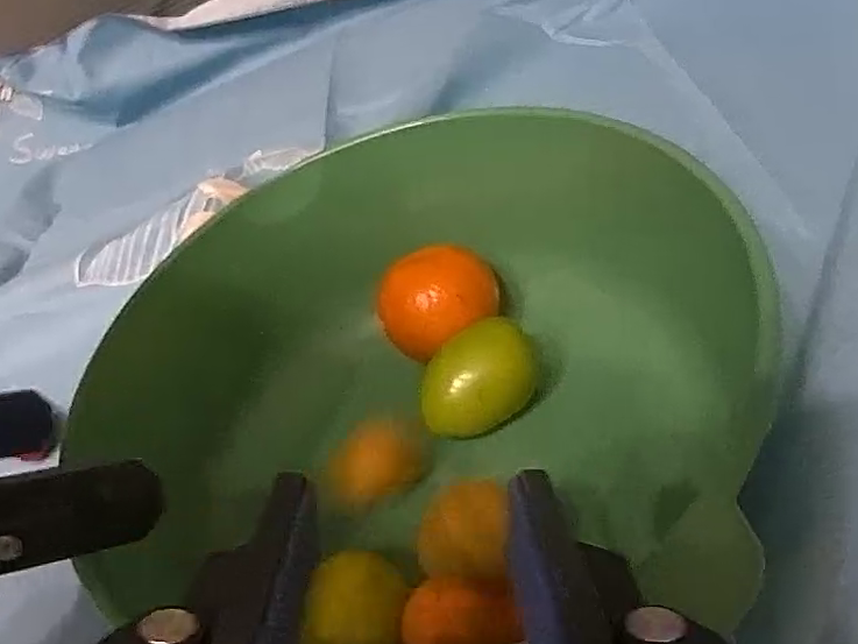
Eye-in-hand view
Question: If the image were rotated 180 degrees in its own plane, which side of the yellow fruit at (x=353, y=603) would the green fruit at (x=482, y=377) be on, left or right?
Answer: left

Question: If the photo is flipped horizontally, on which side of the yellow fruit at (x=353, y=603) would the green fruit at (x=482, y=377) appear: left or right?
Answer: left

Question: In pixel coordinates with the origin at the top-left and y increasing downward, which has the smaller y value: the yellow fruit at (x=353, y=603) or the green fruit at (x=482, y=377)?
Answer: the green fruit

